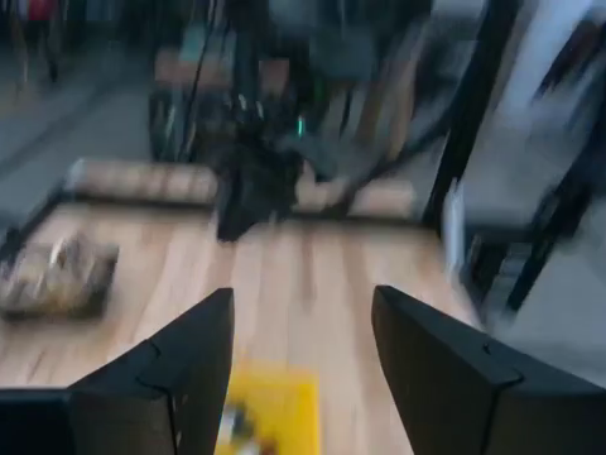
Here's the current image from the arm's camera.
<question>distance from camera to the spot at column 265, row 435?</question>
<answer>42.2 centimeters.</answer>
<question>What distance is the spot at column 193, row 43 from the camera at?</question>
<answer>211.8 centimeters.</answer>
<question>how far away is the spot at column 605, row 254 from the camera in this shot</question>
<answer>243.6 centimeters.</answer>
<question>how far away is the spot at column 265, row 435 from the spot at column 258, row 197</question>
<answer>24.7 centimeters.</answer>
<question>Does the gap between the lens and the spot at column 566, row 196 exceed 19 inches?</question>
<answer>Yes.</answer>
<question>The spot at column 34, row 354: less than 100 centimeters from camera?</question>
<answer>Yes.</answer>
